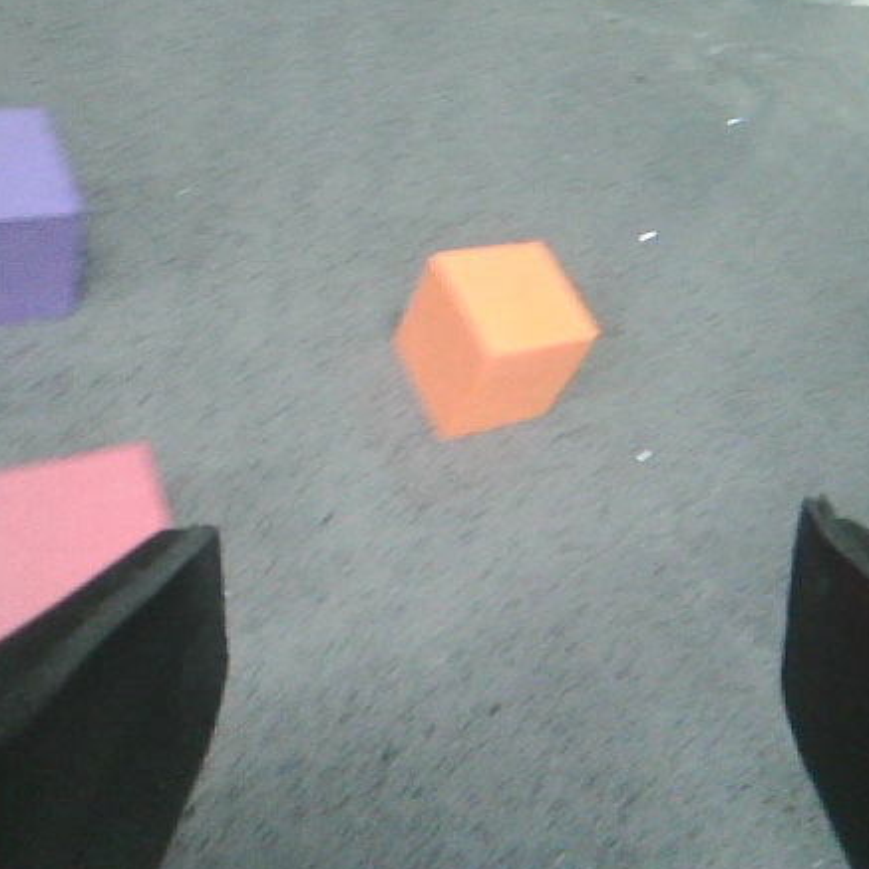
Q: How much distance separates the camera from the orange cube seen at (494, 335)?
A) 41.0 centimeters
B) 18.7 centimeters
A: A
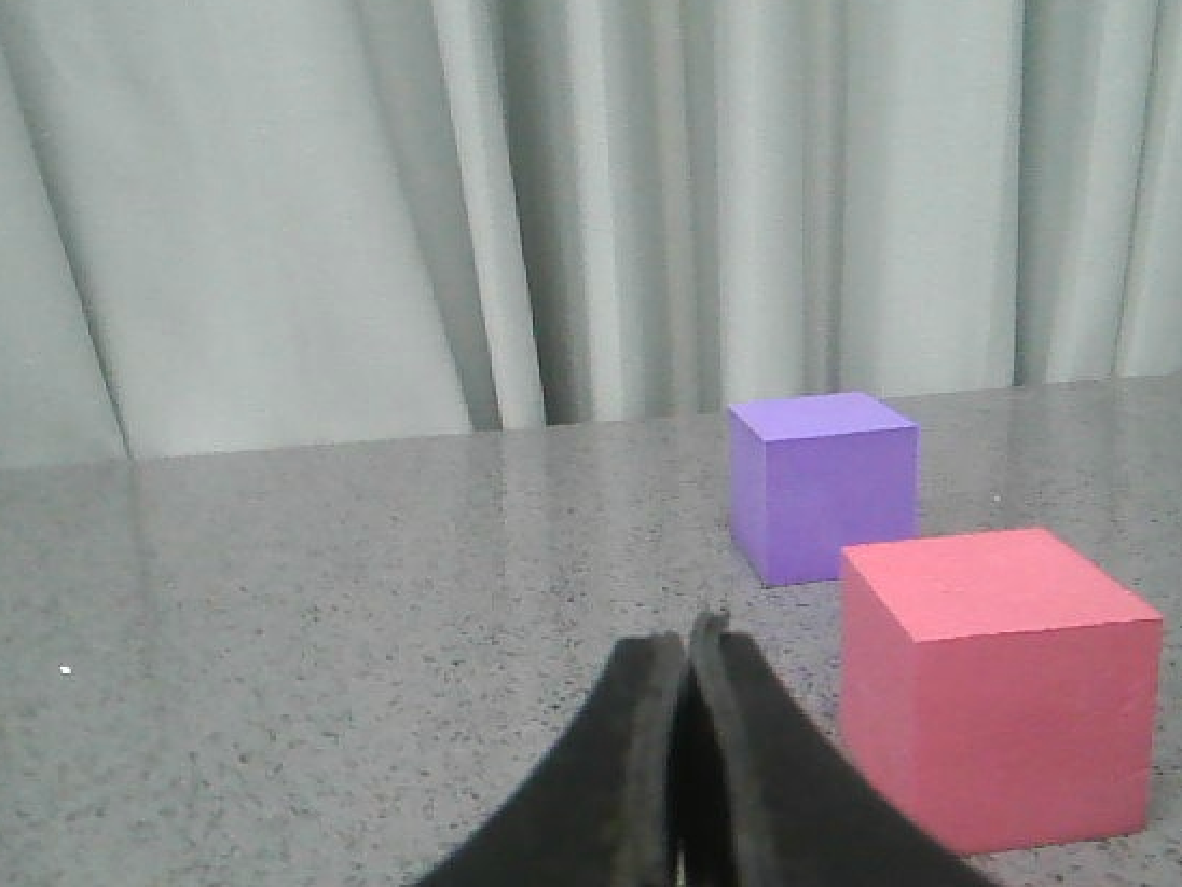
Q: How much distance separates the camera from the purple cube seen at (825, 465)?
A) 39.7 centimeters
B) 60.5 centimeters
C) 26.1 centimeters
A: A
